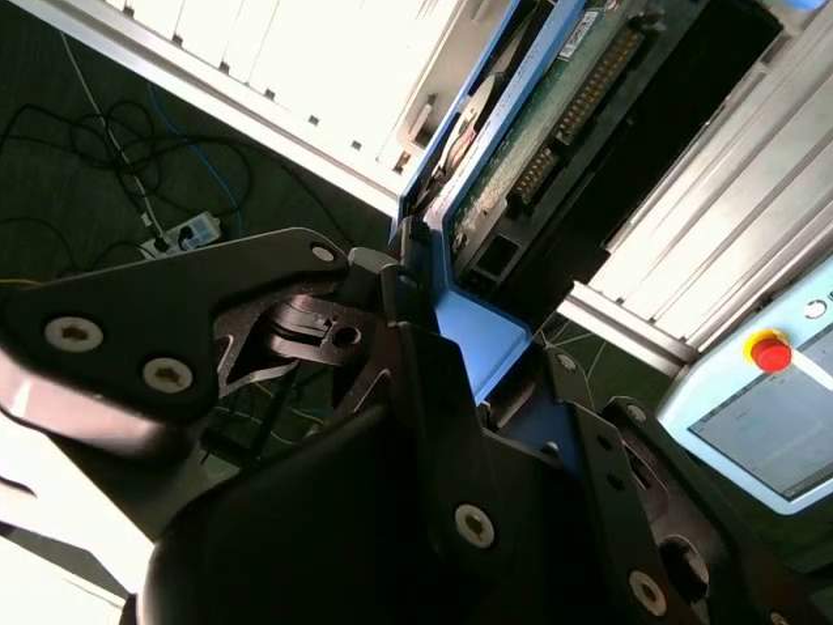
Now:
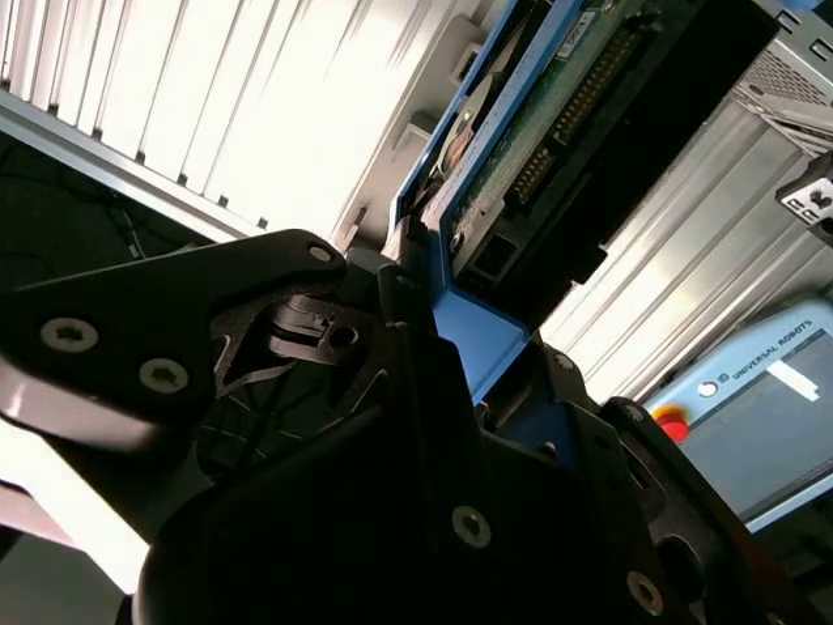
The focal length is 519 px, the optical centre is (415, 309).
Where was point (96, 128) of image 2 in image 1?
[127, 6]
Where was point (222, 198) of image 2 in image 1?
[269, 91]
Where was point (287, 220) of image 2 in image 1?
[341, 114]
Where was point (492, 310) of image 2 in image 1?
moved
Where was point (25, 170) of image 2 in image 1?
[34, 133]
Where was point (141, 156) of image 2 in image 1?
[178, 39]
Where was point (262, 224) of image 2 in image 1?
[312, 121]
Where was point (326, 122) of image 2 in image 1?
out of view
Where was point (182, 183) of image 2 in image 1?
[224, 71]
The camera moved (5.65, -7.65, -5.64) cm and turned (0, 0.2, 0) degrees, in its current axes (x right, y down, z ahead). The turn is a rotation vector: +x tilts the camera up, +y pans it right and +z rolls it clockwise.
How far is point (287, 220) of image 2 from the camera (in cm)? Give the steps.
In image 1: (341, 114)
Lens distortion: small
Corrected for the turn = (341, 114) rotated by (0, -0.2, 0) degrees = (339, 114)
Parallax in y = 114 − 220 = -106 px
Pixels from centre = 114 − 309 = -195 px
Depth = (focal length × move down − pixels from centre × move ahead) ÷ parallax = (519 × (-7.65) − (-195) × (-5.64)) ÷ (-106) = (-3970.35 − 1099.8) ÷ (-106) = -5070.15 ÷ (-106) = 47.8 cm
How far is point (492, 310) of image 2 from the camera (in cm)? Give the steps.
In image 1: it moved, so can't triangulate
Depth by eye ≈ 12.2 cm
